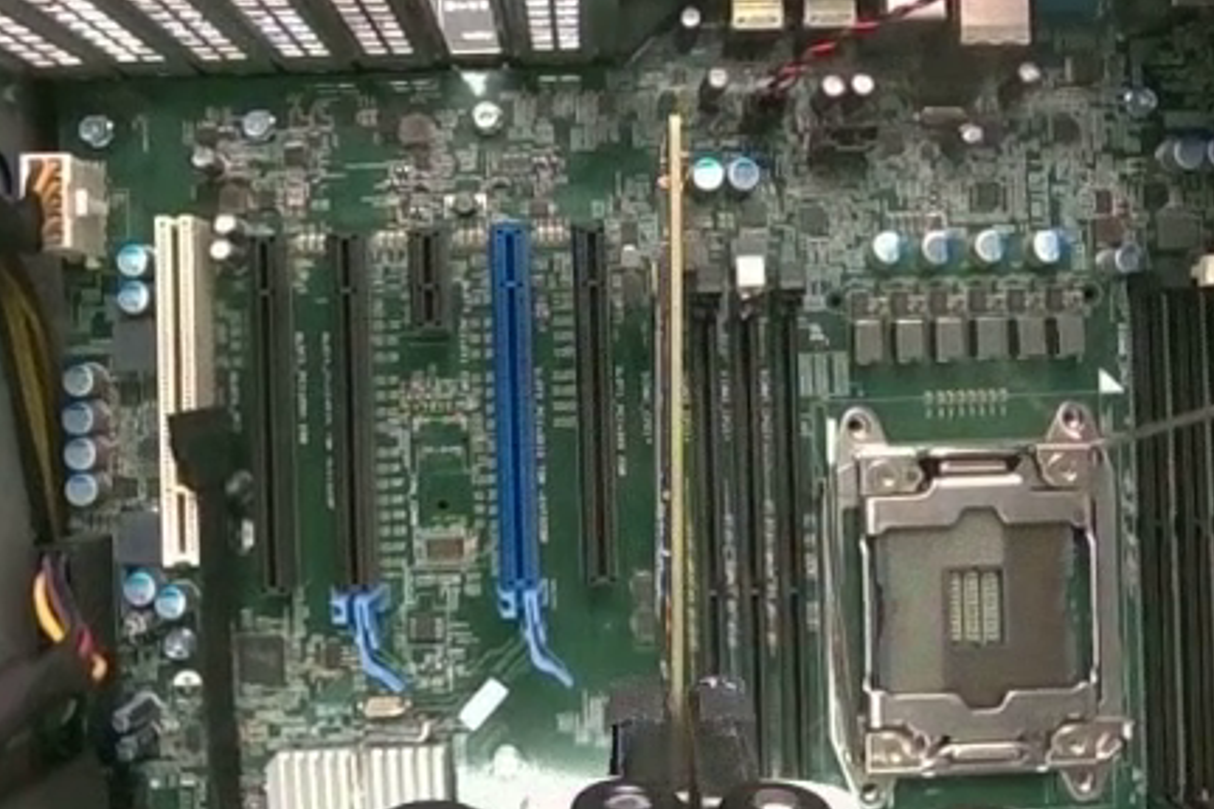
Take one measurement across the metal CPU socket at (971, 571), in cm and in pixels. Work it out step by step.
Physical span ~ 8.2 cm
Endpoints: (963, 448), (985, 771)
Span in pixels = sqrt((985 - 963)**2 + (771 - 448)**2) = 324 px
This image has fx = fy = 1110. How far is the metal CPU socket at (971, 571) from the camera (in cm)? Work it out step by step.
Depth = focal length * physical span / span in pixels = 1110 * 8.2 / 324 = 28.1 cm
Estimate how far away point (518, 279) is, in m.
0.28
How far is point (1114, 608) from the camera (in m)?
0.28
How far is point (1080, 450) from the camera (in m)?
0.28
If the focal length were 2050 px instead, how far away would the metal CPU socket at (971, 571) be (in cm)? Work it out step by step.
Depth = focal length * physical span / span in pixels = 2050 * 8.2 / 324 = 51.9 cm
